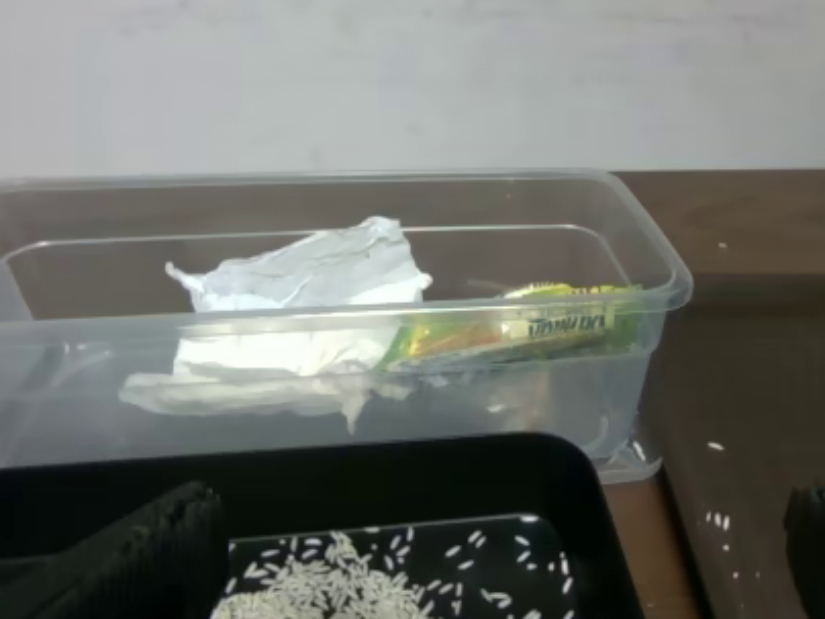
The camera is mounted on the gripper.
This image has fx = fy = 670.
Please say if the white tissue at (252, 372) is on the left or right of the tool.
It's left for the white tissue at (252, 372).
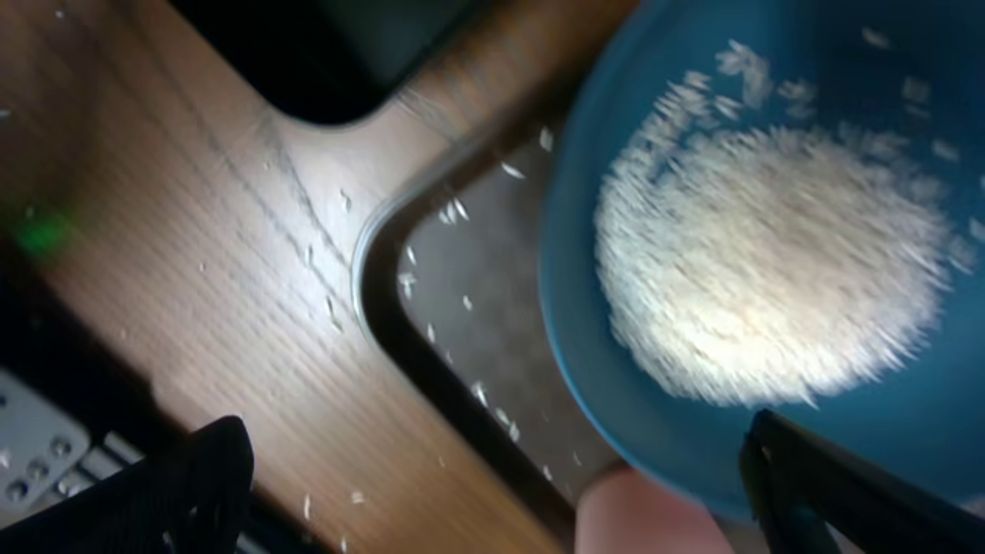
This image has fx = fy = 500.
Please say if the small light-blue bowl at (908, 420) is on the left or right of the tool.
It's right for the small light-blue bowl at (908, 420).
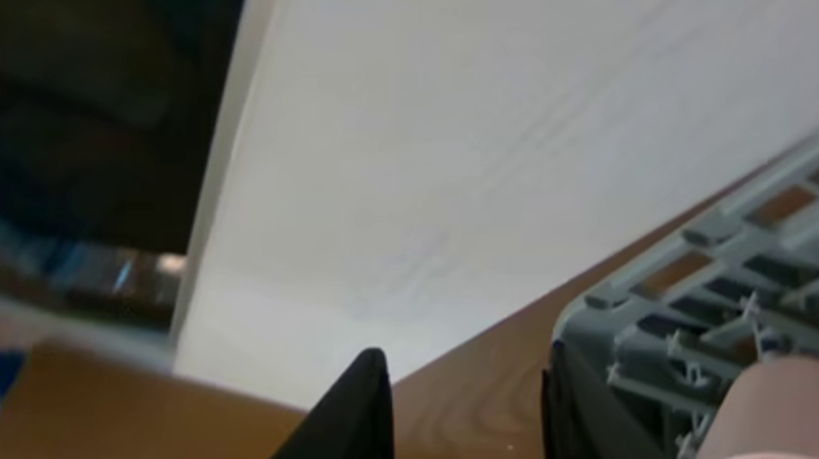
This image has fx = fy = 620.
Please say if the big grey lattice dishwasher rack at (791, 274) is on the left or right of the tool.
It's right for the big grey lattice dishwasher rack at (791, 274).
